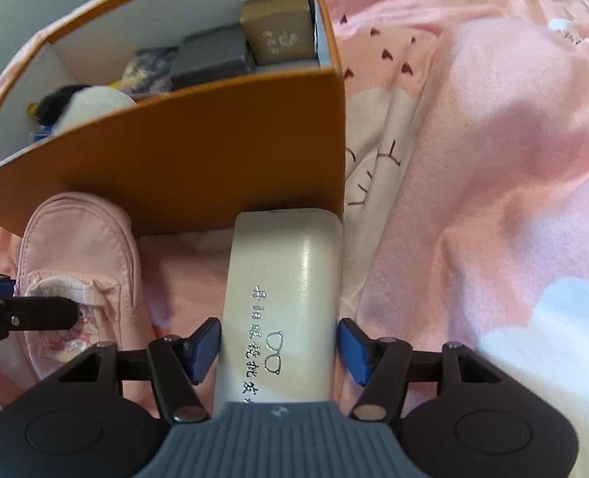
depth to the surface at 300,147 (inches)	5
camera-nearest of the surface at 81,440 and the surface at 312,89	surface at 81,440
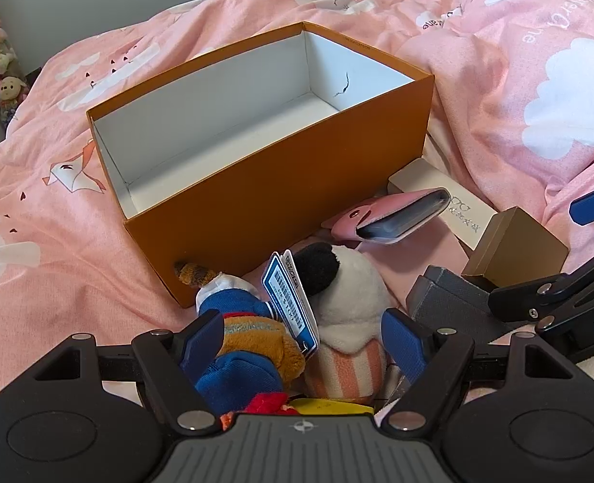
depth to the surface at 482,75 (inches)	14
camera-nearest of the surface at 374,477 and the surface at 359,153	surface at 374,477
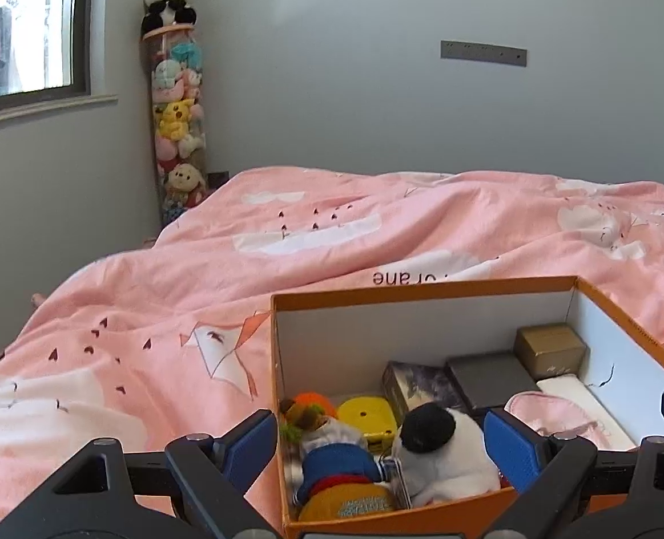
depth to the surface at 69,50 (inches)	54
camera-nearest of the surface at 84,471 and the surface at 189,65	surface at 84,471
